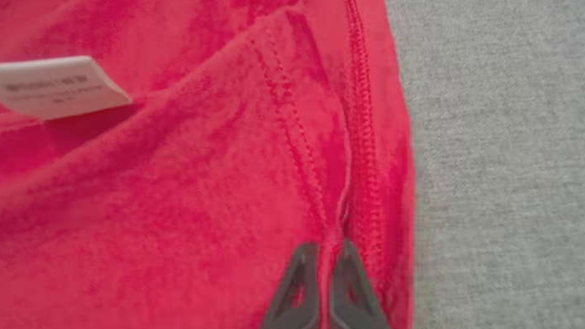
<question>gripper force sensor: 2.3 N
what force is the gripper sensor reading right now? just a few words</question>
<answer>2.3 newtons</answer>
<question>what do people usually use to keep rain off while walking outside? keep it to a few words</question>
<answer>an umbrella or raincoat</answer>
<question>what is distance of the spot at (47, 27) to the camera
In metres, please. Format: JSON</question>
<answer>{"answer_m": 0.151}</answer>
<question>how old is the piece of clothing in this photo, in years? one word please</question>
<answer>unknown</answer>
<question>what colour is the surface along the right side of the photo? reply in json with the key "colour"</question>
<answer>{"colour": "grey"}</answer>
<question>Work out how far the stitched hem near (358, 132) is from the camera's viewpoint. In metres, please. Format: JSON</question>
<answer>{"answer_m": 0.119}</answer>
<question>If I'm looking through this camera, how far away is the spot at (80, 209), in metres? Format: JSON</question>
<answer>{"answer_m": 0.114}</answer>
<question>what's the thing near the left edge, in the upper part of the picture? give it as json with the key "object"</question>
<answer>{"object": "label"}</answer>
